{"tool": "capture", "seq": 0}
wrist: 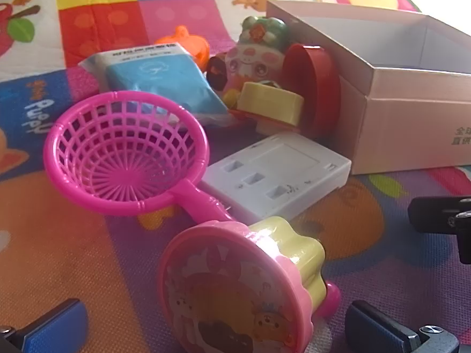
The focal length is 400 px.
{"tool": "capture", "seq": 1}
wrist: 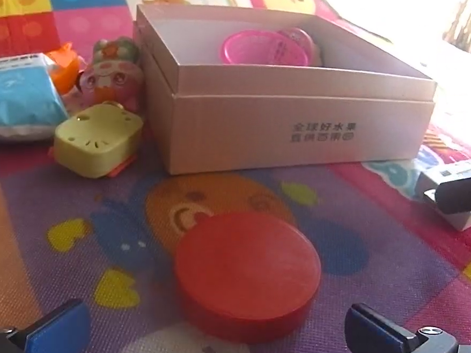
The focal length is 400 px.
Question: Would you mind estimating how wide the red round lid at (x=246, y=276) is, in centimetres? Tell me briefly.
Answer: 6.0 centimeters, roughly.

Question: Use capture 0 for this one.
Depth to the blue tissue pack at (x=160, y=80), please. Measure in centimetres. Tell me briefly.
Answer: About 23.8 centimeters.

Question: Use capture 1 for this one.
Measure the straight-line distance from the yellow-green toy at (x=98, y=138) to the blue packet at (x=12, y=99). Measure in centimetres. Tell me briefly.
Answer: The distance is about 7.4 centimeters.

